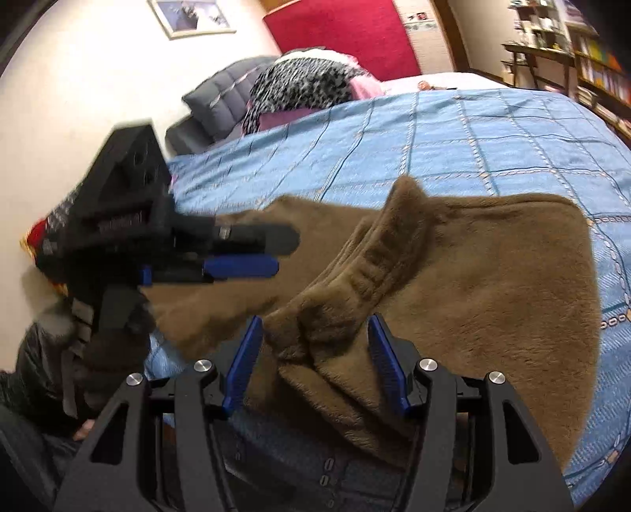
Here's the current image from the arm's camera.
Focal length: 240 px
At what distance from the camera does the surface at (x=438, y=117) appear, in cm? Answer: 45.4 centimetres
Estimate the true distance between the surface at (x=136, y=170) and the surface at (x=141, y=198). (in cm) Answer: 7.4 centimetres
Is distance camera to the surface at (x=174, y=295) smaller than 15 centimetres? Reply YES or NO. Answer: NO
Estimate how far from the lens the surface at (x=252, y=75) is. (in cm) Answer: 164.4 centimetres
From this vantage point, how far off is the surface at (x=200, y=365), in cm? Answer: 7.2 centimetres
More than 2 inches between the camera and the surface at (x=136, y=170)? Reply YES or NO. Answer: YES
